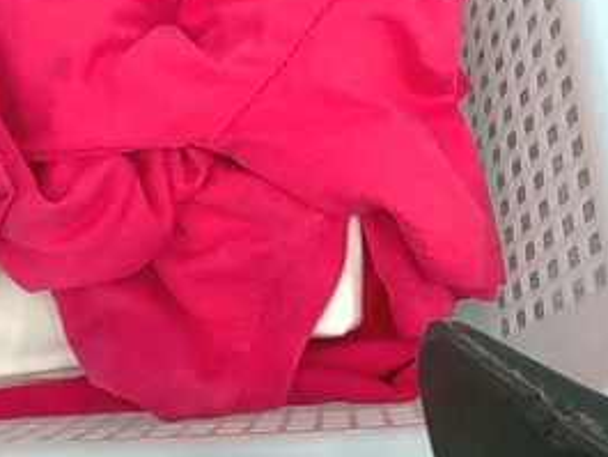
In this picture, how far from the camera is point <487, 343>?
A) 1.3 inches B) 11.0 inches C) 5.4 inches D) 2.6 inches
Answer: C
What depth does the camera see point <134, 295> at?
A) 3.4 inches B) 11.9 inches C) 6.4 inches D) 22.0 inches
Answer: B
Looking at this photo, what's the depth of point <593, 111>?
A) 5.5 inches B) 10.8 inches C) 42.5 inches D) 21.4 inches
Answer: B
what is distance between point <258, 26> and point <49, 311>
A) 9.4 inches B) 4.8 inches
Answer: B
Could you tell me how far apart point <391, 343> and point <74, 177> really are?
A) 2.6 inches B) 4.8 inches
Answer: B
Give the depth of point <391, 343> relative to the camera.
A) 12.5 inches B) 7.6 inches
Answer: A
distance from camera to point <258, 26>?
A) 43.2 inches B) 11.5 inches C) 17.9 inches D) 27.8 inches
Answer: B
